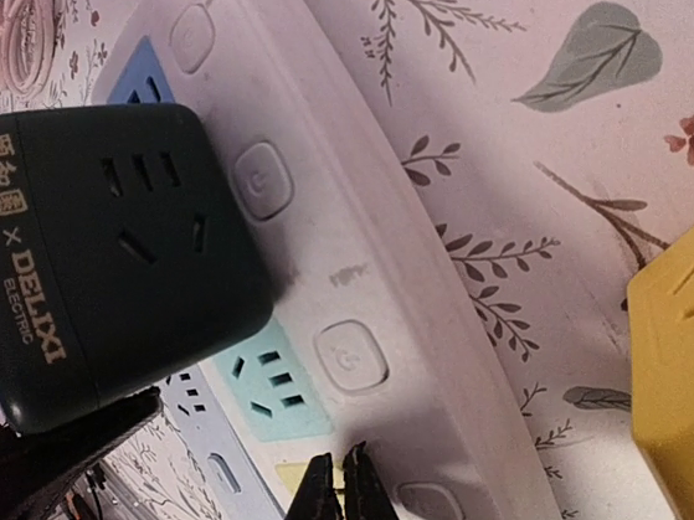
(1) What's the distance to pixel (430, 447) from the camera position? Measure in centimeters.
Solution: Pixel (430, 447) sits about 8.1 centimetres away.
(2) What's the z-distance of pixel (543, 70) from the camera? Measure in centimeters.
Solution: Looks like 7.9 centimetres.
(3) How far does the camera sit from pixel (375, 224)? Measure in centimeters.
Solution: Depth: 7.8 centimetres.
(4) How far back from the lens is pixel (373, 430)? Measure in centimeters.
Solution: Around 8.7 centimetres.
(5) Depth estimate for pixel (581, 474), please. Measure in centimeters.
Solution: Looks like 9.5 centimetres.
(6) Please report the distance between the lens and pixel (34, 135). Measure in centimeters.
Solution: Its depth is about 5.7 centimetres.
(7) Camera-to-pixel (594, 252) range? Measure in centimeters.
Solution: Close to 8.3 centimetres.
